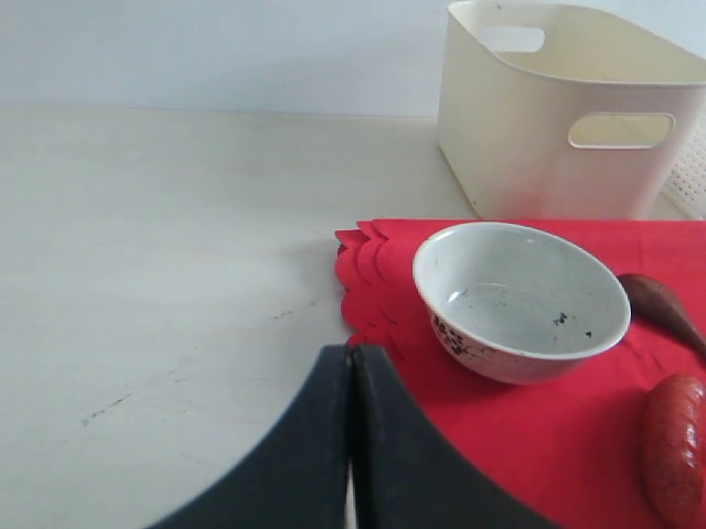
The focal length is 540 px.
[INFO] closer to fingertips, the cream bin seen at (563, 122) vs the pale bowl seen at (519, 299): pale bowl
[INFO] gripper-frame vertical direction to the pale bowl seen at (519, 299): down
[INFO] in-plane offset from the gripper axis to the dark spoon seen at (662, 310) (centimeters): right: 21, down: 10
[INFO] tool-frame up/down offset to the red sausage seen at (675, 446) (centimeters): down: 12
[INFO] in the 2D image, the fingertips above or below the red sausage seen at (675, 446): above
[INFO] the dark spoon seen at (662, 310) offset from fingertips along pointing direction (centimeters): 23
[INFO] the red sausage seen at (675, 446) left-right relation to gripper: right
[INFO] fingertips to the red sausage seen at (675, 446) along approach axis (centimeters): 11
